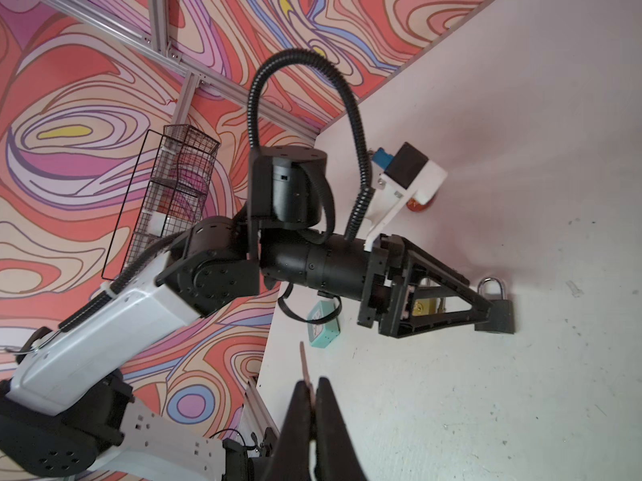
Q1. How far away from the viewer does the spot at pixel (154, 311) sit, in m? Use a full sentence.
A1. In this image, the depth of the spot at pixel (154, 311) is roughly 0.231 m.

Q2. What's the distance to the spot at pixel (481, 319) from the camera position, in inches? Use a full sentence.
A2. The distance from the camera to the spot at pixel (481, 319) is 8.8 in.

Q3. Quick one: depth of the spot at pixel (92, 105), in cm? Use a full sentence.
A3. The camera is separated from the spot at pixel (92, 105) by 62.1 cm.

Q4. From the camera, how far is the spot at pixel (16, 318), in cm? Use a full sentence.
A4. The spot at pixel (16, 318) is at a depth of 55.4 cm.

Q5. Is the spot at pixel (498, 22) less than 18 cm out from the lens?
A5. No

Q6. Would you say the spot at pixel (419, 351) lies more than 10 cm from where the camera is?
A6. Yes

